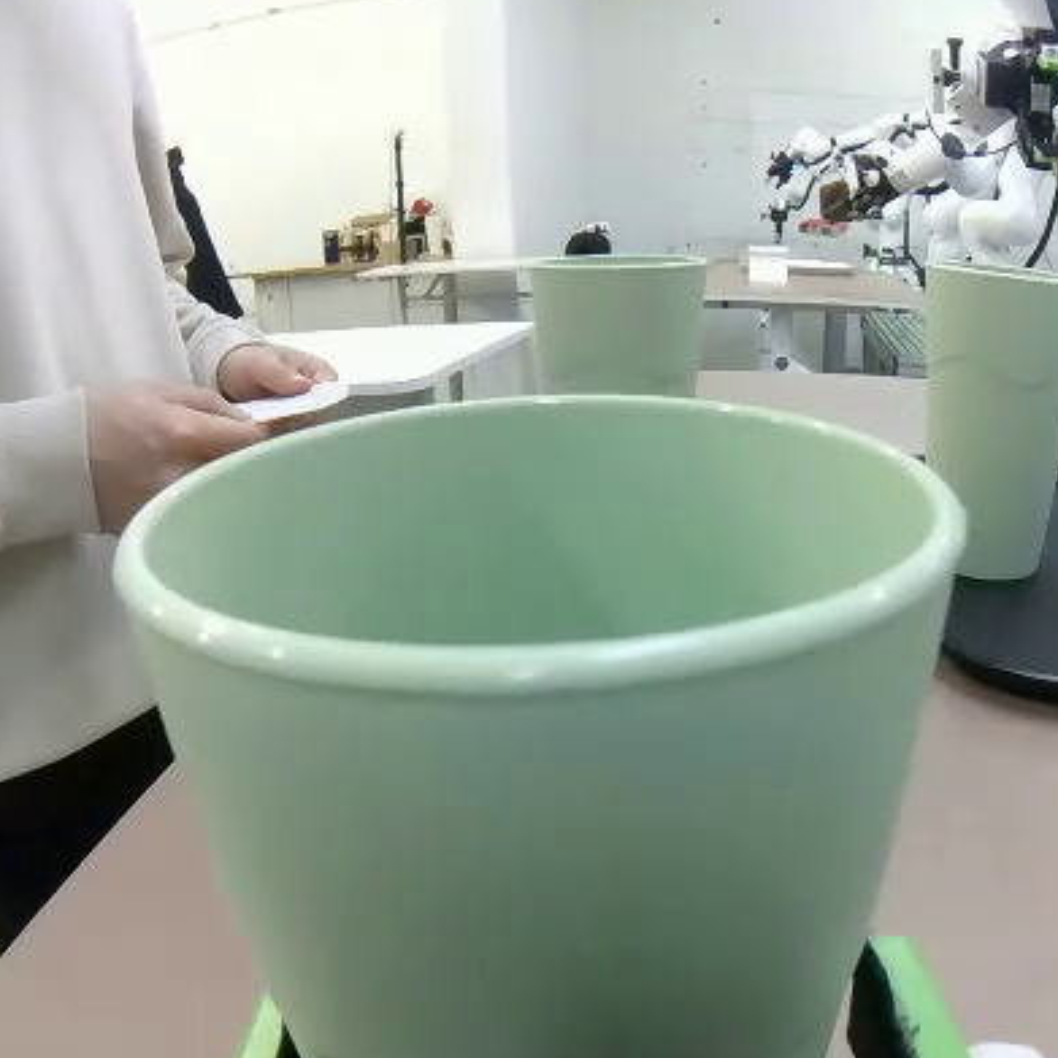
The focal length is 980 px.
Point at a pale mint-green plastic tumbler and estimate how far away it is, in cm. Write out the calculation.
Position in the image: (618, 315)
Endpoints: (537, 327), (702, 327)
Size in pixels = 702 - 537 = 165 px
Actual size ~ 7.8 cm
Depth = focal length * actual size / size in pixels = 980 * 7.8 / 165 = 46.3 cm
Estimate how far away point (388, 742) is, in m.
0.06
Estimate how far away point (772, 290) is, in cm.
227.9
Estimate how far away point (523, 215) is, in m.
3.77
